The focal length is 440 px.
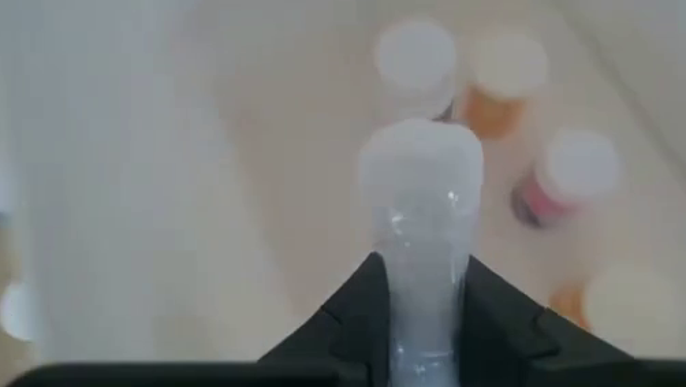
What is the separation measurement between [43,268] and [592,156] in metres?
0.38

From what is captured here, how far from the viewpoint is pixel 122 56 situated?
1.290 feet

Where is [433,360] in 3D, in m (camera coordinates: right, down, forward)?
(0.018, 0.034, 0.087)

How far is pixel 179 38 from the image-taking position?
0.39 metres

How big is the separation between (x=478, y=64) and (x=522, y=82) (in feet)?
0.10

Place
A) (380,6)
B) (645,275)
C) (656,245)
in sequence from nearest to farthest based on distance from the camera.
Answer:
1. (645,275)
2. (656,245)
3. (380,6)

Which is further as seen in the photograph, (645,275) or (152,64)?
(152,64)

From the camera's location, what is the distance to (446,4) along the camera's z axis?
37.5 cm

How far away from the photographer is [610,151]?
240 millimetres

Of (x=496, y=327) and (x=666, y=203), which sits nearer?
(x=496, y=327)

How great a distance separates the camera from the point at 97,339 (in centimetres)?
31.1

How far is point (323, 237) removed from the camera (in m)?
0.32

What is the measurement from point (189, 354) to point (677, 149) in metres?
0.37

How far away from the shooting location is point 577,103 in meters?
0.33

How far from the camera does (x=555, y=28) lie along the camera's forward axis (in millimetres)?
351

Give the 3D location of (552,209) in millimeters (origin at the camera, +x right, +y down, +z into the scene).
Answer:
(130, 10, 268)

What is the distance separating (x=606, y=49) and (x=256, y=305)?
0.33 metres
